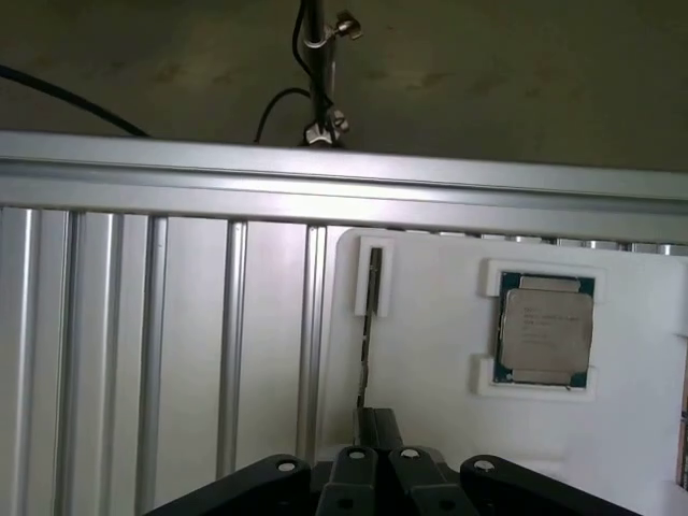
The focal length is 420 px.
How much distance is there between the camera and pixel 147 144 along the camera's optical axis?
0.210 meters

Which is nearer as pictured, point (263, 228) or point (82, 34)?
point (263, 228)

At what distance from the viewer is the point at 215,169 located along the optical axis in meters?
0.211

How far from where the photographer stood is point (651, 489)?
0.689 ft

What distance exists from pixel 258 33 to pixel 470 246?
3.555 feet

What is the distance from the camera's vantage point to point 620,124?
110.1 cm

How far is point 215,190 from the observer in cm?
21.1

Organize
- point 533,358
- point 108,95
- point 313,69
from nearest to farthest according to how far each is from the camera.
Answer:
point 533,358
point 313,69
point 108,95

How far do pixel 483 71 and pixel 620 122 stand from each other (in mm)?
388

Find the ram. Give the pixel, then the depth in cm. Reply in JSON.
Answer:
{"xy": [368, 344], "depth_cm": 19.7}

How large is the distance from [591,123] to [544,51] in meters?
0.227

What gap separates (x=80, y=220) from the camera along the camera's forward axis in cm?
21.0

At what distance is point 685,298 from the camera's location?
0.682 ft

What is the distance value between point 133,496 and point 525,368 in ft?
0.659

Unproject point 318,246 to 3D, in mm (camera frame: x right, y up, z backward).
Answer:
(-12, 8, -214)

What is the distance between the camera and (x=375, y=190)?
0.708 ft

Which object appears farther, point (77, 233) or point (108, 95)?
point (108, 95)

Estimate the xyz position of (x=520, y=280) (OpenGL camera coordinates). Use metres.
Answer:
(0.083, -0.008, -0.197)
